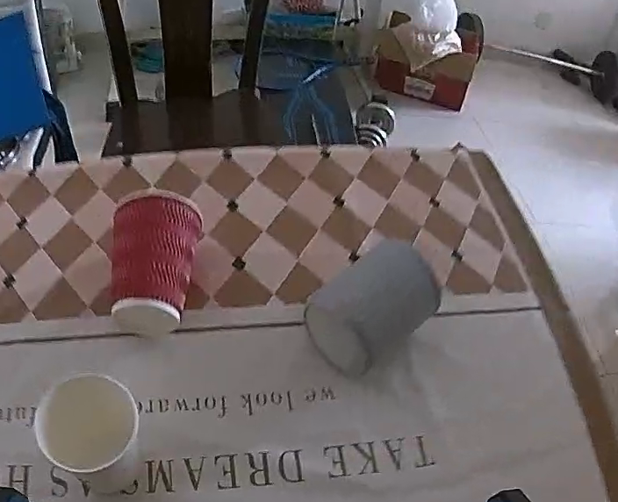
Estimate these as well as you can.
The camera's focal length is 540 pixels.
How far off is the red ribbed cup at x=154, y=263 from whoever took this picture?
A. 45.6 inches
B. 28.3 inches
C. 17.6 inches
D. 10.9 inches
C
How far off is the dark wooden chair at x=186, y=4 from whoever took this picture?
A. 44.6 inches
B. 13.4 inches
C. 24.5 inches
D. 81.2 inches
A
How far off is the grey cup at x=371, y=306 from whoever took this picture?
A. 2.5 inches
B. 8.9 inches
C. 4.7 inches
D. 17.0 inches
D
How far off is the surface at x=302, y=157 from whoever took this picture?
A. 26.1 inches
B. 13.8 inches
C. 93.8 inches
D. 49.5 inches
A
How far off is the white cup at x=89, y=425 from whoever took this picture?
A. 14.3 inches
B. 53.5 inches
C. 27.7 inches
A
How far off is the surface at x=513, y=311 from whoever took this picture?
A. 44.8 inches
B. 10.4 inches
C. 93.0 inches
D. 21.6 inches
D
